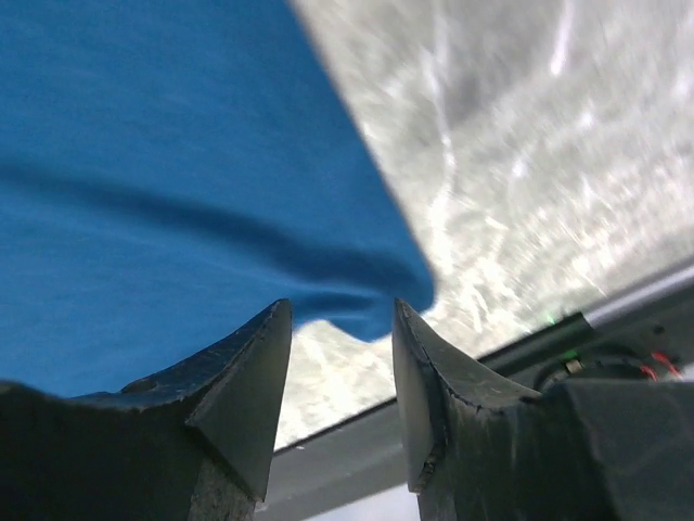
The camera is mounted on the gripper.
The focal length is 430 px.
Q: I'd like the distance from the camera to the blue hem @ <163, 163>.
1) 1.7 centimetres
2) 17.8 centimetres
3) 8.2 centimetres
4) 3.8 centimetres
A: 2
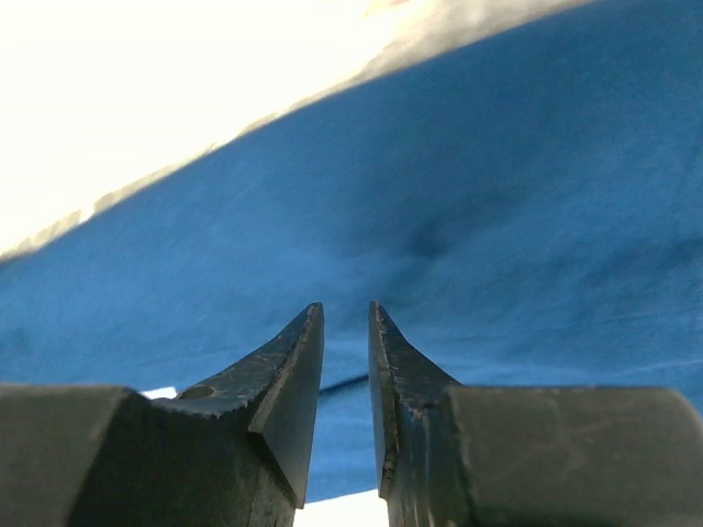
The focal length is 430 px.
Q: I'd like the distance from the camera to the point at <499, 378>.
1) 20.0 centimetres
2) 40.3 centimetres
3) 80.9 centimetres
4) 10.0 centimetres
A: 1
